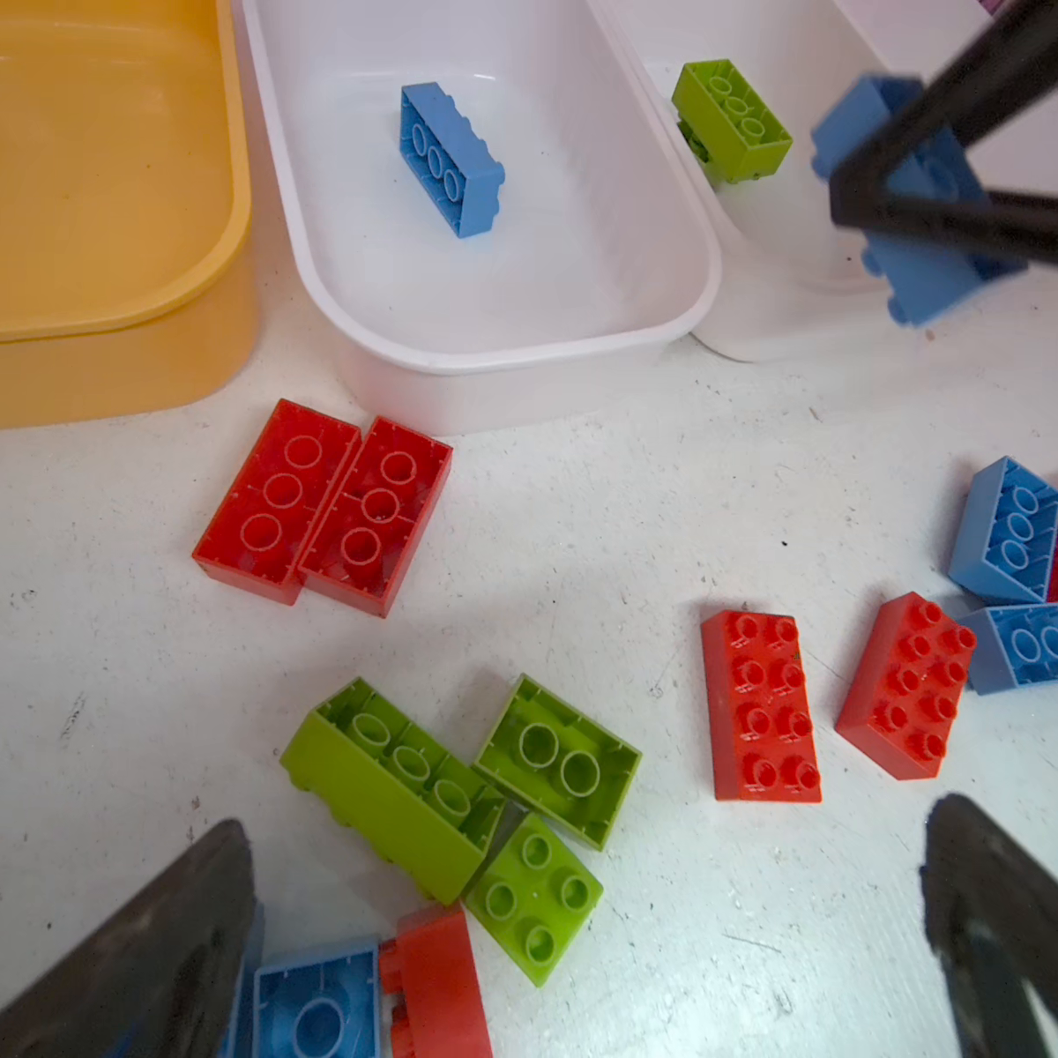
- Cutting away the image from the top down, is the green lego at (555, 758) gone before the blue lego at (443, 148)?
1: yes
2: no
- 2
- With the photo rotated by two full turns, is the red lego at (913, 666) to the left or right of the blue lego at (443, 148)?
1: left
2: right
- 2
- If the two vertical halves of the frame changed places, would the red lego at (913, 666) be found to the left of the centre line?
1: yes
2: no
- 1
